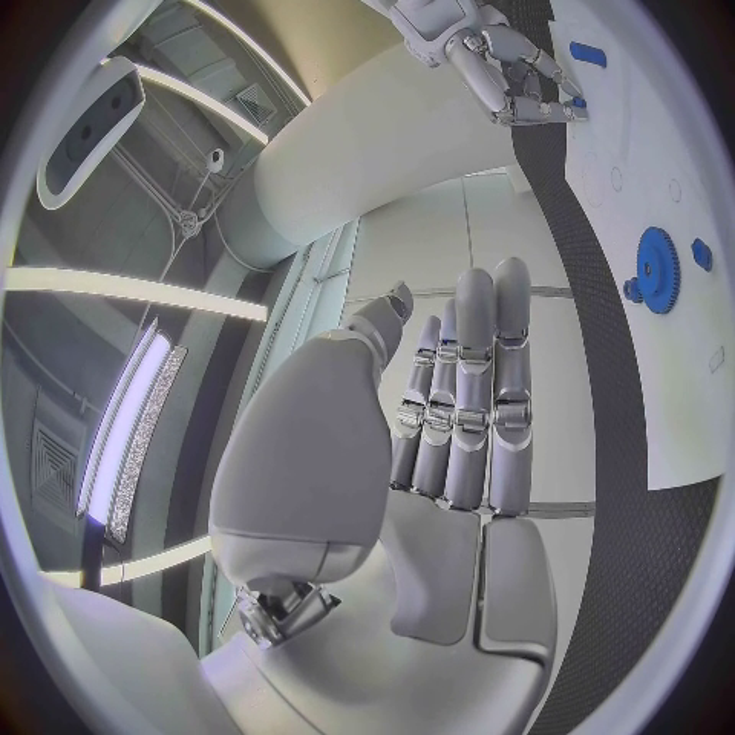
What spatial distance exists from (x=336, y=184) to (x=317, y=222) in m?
0.308

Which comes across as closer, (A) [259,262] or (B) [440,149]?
(B) [440,149]

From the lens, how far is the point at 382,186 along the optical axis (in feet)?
3.213

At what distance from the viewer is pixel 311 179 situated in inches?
39.57

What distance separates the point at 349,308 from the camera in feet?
4.778

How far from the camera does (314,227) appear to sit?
1.311 metres

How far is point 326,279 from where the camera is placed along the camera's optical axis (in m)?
1.948

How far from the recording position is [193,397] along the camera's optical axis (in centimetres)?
137.8

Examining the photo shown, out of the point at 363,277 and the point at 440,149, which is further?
the point at 363,277

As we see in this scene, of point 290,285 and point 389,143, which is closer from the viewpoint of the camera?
point 389,143

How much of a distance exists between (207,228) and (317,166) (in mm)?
1230

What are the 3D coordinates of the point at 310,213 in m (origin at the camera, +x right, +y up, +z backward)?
(-0.405, 0.828, -1.210)

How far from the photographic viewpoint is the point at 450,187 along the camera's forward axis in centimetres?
128.5

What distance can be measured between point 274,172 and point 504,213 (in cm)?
142.4

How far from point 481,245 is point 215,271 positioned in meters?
1.924

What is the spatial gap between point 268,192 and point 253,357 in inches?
39.62

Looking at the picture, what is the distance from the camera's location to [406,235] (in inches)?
55.04

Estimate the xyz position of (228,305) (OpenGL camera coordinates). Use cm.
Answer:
(-99.8, 36.1, -124.7)

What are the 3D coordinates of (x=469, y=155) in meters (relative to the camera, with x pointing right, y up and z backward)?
(0.458, 0.802, -0.722)

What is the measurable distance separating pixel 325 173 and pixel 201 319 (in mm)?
1324

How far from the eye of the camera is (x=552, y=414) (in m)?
0.672
